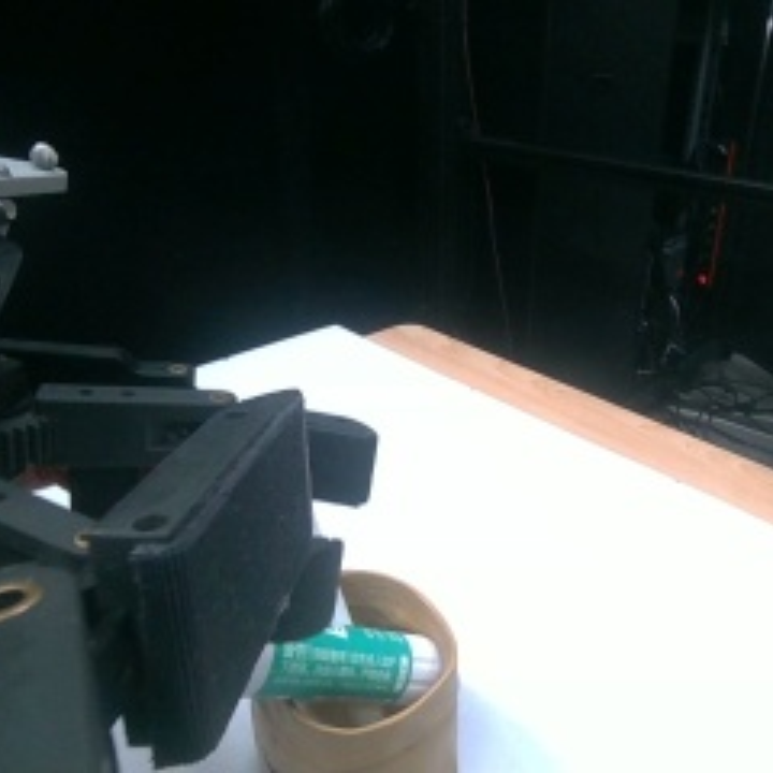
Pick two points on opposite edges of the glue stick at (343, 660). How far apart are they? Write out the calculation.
Physical span ≈ 2.3 cm
Opposite edges: (342, 695), (345, 624)
Span in the image = √((345 - 342)² + (695 - 624)²) = 71 px
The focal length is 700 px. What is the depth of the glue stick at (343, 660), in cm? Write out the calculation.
Distance from the camera = focal length × physical span / span in the image = 700 × 2.3 / 71 = 22.7 cm
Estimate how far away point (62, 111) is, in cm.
108.8
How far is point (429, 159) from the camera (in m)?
1.532
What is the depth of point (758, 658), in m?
0.351
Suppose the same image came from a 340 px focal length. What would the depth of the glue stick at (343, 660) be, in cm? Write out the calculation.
Distance from the camera = focal length × physical span / span in the image = 340 × 2.3 / 71 = 11.0 cm
